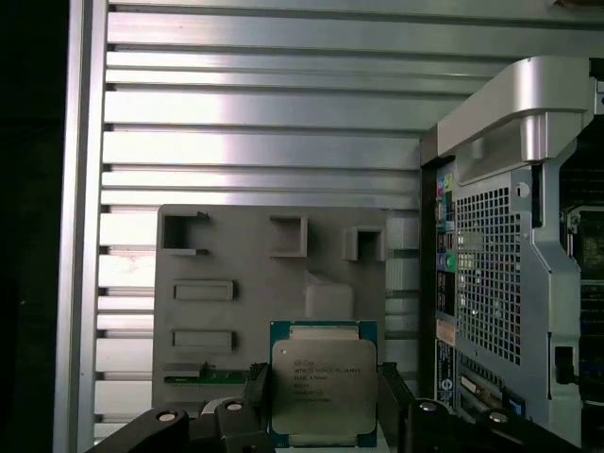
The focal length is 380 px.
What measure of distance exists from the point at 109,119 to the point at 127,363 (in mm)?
236

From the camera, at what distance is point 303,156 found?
0.37 metres

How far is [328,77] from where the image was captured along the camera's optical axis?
1.215ft

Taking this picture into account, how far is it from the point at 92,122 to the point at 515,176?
36.6 centimetres

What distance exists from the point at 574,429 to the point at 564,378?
2.7cm

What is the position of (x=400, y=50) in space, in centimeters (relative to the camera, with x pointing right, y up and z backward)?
(10.0, 18.2, -37.4)

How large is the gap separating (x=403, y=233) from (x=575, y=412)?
201 mm

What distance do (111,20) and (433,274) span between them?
399mm

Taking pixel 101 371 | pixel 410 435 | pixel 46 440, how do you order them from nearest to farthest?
pixel 410 435, pixel 101 371, pixel 46 440

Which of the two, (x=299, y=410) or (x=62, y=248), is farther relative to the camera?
(x=62, y=248)

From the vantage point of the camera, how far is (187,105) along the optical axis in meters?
0.36

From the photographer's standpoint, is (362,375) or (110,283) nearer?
(362,375)

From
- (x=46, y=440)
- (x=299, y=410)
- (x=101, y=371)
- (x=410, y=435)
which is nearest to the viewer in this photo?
(x=410, y=435)

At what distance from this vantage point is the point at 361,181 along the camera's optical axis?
368 mm

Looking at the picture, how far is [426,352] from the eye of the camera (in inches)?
13.73

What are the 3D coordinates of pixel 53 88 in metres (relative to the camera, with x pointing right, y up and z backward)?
(-0.785, 0.455, -1.172)

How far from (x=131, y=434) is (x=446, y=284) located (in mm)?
290

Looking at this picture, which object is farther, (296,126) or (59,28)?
(59,28)

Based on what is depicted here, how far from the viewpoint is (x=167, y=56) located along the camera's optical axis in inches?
14.41

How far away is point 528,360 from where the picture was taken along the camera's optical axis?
0.21 m

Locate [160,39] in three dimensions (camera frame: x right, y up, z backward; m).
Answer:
(-0.138, 0.190, -0.366)

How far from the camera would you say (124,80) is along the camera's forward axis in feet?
1.19

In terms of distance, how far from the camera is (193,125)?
364 mm
